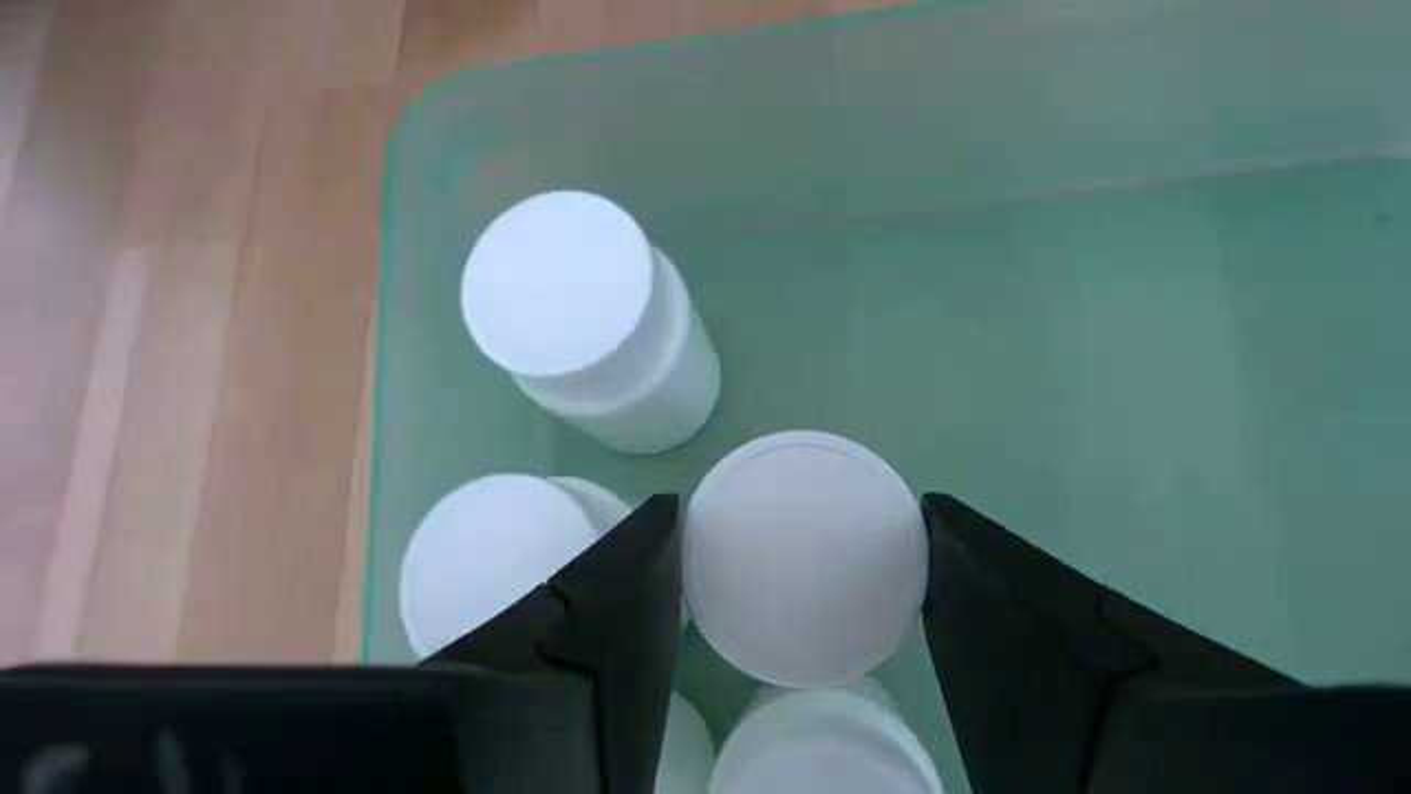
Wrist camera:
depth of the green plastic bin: 7.2 inches
